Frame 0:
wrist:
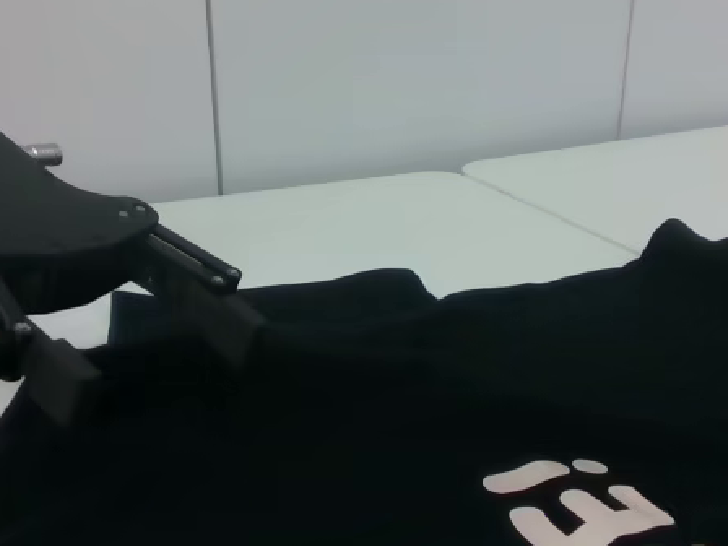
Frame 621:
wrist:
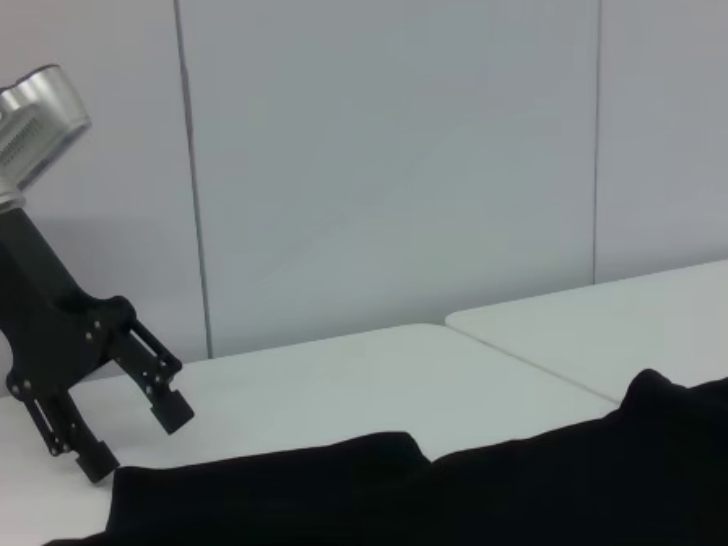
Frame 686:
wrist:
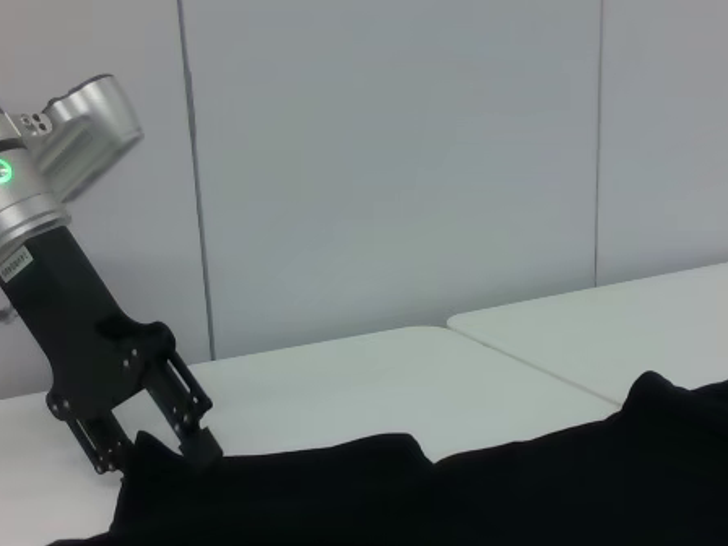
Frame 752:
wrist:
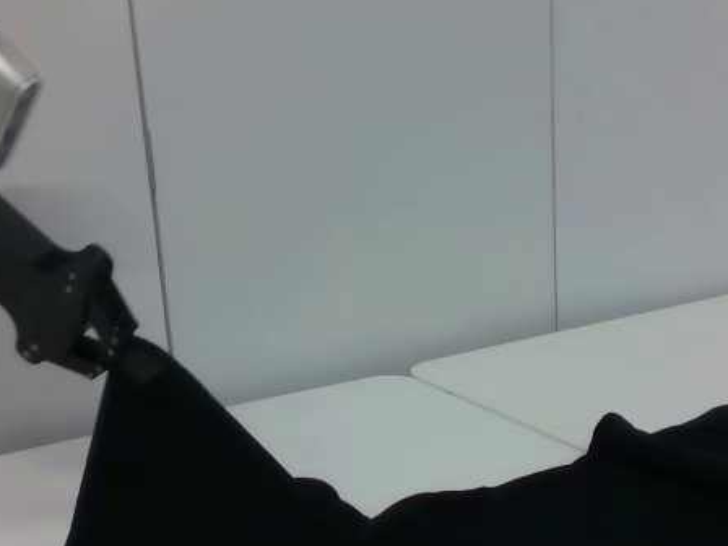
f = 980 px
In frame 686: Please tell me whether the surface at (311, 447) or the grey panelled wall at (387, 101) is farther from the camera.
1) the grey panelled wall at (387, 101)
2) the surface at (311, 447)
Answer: 1)
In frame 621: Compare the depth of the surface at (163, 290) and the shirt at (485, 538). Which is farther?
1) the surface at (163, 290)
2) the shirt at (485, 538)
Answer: 1)
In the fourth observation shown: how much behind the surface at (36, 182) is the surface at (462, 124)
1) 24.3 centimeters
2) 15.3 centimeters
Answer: 2)
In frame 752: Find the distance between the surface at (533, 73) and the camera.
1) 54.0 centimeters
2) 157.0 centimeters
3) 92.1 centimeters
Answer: 3)
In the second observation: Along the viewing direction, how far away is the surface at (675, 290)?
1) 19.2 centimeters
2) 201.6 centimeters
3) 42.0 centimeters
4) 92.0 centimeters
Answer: 4)
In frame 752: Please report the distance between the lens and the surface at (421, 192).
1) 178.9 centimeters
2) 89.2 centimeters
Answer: 2)
